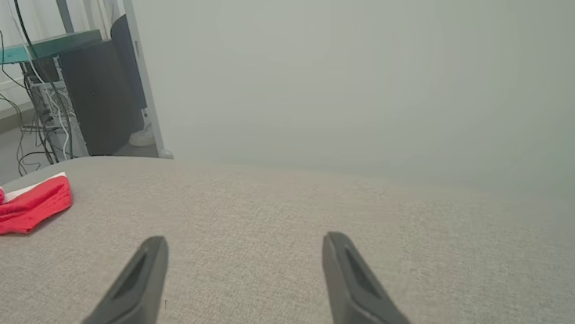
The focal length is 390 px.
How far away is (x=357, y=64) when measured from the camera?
0.75 meters

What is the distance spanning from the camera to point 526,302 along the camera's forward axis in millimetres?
262

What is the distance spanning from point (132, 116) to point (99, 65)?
33.5 cm

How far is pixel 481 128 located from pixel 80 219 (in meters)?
0.65

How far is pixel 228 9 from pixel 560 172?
2.175 ft

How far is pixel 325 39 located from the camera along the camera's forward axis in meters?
0.75

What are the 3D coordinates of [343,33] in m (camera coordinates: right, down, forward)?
(0.097, -0.226, 0.735)

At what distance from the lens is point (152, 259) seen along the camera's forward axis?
0.09 meters

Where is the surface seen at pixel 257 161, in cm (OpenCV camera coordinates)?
(-7.1, 0.0, 91.3)

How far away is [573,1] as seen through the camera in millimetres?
606

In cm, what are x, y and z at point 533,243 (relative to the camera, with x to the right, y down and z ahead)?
(20.0, 6.7, 32.9)

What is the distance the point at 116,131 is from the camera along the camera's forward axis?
183.6 cm

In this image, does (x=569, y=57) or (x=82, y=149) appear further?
(x=82, y=149)

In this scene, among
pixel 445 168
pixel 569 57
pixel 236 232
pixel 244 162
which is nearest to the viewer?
pixel 236 232

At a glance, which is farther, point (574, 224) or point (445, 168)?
point (445, 168)

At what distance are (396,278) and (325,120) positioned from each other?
54.9cm

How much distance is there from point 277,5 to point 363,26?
0.17 metres

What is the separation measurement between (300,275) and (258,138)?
0.61 meters

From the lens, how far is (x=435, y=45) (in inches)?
27.19

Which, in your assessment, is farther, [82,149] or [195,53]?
[82,149]

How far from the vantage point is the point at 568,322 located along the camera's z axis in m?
0.25

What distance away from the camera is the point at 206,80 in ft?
2.90

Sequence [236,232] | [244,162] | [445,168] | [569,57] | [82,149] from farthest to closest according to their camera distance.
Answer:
[82,149] → [244,162] → [445,168] → [569,57] → [236,232]
